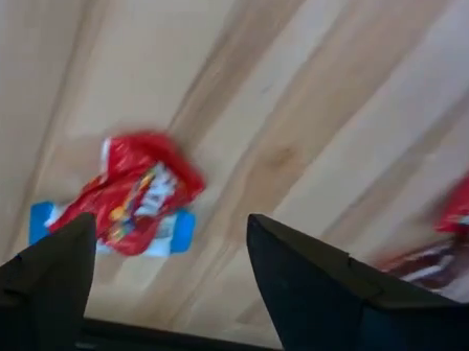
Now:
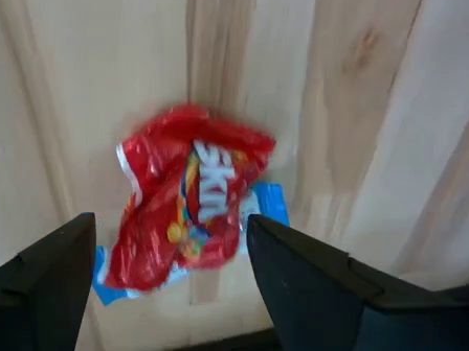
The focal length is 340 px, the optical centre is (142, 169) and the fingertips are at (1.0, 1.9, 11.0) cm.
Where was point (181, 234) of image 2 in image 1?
[119, 218]
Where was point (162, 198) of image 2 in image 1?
[119, 186]
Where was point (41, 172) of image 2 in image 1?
[42, 129]
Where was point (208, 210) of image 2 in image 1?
[145, 210]
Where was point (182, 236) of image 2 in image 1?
[118, 220]
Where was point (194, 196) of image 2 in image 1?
[140, 196]
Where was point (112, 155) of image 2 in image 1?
[98, 142]
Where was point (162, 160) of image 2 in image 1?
[131, 163]
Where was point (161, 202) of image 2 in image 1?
[117, 189]
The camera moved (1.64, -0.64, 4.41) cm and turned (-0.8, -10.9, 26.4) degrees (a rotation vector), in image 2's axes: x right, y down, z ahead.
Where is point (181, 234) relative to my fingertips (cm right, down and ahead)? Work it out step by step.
In image 1: (119, 218)
Lens distortion: small
With the camera's turn undone = (119, 218) rotated by (0.8, 10.9, -26.4) degrees = (205, 204)
Disparity in y = 204 - 234 = -30 px
Pixels from centre = 204 - 169 = 35 px
Depth = (focal length · move down - pixels from centre · move ahead) / disparity = (340 · (-0.64) - 35 · 4.41) / (-30) = (-217.6 - 154.35) / (-30) = -371.95 / (-30) = 12.4 cm
Right of the camera = (x - centre x) · depth / focal length = (181 - 142) · 12.4 / 340 = 1.4 cm
Down from the camera = (y - centre y) · depth / focal length = (234 - 169) · 12.4 / 340 = 2.4 cm
Offset = (right, down, depth) - fingertips = (1.4, 2.4, 12.4) - (1.0, 1.9, 11.0) = (0.4, 0.5, 1.4) cm
If I closed now, would that point be between the fingertips? maybe
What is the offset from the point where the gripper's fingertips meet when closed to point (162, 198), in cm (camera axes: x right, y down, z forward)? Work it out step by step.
In image 1: (119, 186)
Lens distortion: small
With the camera's turn undone = (119, 186) rotated by (0.8, 10.9, -26.4) degrees = (191, 175)
Disparity in x = 191 - 162 = 29 px
Pixels from centre = 191 - 142 = 49 px
Depth = (focal length · move right - pixels from centre · move ahead) / disparity = (340 · 1.64 - 49 · 4.41) / 29 = (557.6 - 216.09) / 29 = 341.51 / 29 = 11.8 cm
Right of the camera = (x - centre x) · depth / focal length = (162 - 142) · 11.8 / 340 = 0.7 cm
Down from the camera = (y - centre y) · depth / focal length = (198 - 169) · 11.8 / 340 = 1.0 cm
Offset = (right, down, depth) - fingertips = (0.7, 1.0, 11.8) - (1.0, 1.9, 11.0) = (-0.3, -0.9, 0.8) cm
If I closed now, would that point be between the fingertips? maybe
